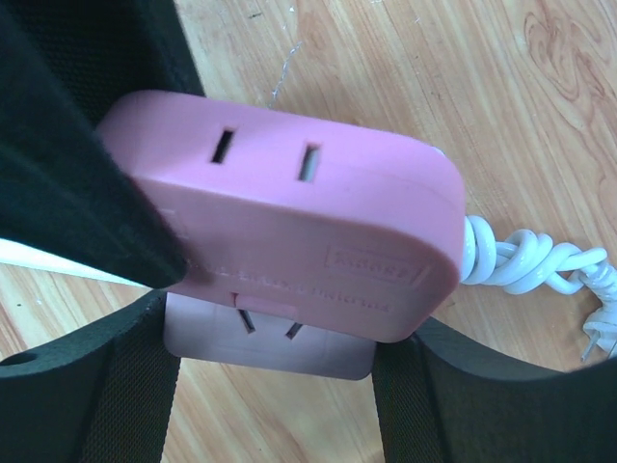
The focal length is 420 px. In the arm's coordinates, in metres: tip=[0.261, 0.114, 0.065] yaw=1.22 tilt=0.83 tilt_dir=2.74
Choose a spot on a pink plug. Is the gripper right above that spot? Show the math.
Pink plug: pixel (309, 204)
Spot straight below the gripper: (276, 283)
Offset right in the picture ~ 0.003 m
Offset up in the picture ~ 0.027 m
Picture right, in the arm's axes = (cos(yaw), sin(yaw)) = (cos(1.22), sin(1.22)) = (0.344, 0.939)
Picture up, in the arm's axes = (-sin(yaw), cos(yaw)) = (-0.939, 0.344)
Move = offset right * picture right + offset up * picture up = 0.003 * (0.344, 0.939) + 0.027 * (-0.939, 0.344) = (-0.024, 0.012) m
Target = tip + move = (0.261, 0.114) + (-0.024, 0.012) = (0.237, 0.126) m
Length of the move = sqrt((-0.024)**2 + 0.012**2) = 0.027 m
Lined up (within 0.02 m)? 0.027 >= 0.02, so no
